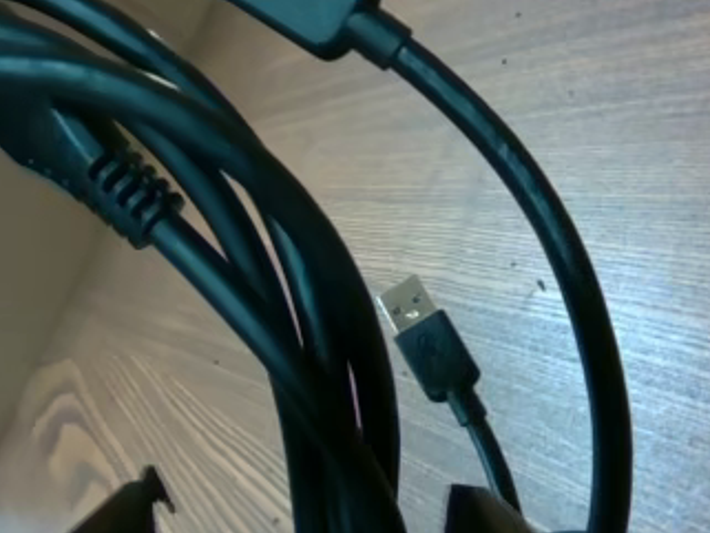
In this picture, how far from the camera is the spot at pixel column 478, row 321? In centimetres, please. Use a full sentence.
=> The estimated depth of the spot at pixel column 478, row 321 from the camera is 35.3 centimetres.
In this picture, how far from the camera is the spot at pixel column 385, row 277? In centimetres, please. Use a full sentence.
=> The estimated depth of the spot at pixel column 385, row 277 from the camera is 42.3 centimetres.
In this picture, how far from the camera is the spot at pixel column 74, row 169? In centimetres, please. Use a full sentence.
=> The estimated depth of the spot at pixel column 74, row 169 from the camera is 8.9 centimetres.
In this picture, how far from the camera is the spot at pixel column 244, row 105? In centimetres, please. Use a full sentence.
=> The estimated depth of the spot at pixel column 244, row 105 from the camera is 71.1 centimetres.
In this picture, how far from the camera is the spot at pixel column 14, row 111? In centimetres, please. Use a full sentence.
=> The estimated depth of the spot at pixel column 14, row 111 from the camera is 9.0 centimetres.
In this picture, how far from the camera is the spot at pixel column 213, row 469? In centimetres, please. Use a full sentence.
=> The estimated depth of the spot at pixel column 213, row 469 from the camera is 48.1 centimetres.
